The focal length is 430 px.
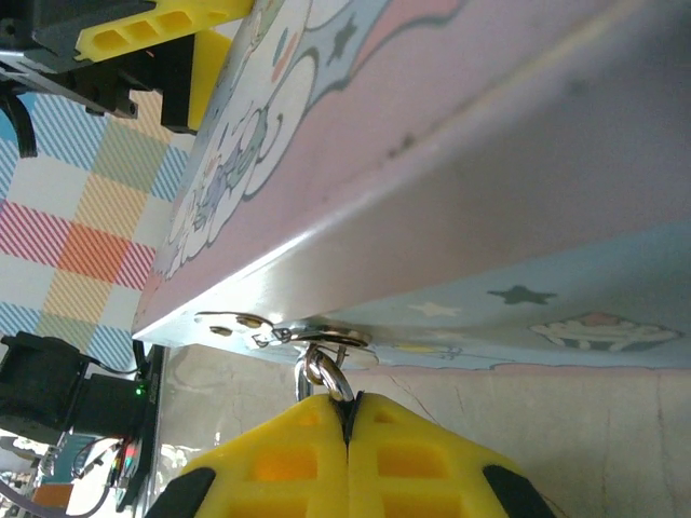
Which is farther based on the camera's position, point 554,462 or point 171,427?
point 171,427

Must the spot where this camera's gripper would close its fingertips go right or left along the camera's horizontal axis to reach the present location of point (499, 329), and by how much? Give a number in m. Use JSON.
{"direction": "right", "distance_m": 0.025}

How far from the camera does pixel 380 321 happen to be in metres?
0.077

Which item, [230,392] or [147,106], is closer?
[230,392]

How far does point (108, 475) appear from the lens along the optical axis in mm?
445

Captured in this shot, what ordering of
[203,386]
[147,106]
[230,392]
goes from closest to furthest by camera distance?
[230,392] < [203,386] < [147,106]

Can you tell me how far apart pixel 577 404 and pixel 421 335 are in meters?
0.034

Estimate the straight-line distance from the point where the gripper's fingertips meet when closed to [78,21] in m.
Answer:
0.140

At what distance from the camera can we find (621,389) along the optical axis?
3.08 inches

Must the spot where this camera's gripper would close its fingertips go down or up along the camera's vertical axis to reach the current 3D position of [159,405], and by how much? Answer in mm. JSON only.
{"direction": "down", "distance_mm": 114}

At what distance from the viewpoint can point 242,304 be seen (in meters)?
0.080

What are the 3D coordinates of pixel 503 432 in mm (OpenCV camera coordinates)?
(37, 39, 96)

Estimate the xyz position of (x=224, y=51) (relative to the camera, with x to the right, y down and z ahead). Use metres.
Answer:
(-0.065, -0.117, 0.235)

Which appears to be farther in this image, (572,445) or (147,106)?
(147,106)

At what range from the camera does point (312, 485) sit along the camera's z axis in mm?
60

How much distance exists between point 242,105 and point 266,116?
2.6 centimetres

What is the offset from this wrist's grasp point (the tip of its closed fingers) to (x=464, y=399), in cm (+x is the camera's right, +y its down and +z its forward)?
(3.0, 0.1, 1.5)

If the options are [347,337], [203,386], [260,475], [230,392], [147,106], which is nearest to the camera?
[260,475]

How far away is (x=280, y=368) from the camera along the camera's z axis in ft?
0.689

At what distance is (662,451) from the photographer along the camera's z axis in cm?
7.0

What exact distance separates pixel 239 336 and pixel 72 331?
776mm

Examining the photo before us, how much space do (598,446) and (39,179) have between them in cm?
74.2

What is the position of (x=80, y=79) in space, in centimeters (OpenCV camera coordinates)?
(-10.7, -7.5, 17.4)

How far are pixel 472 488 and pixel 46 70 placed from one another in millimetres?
182

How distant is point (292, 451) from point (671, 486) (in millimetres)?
62

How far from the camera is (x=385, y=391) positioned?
0.444 feet

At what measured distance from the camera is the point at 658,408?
0.072 metres
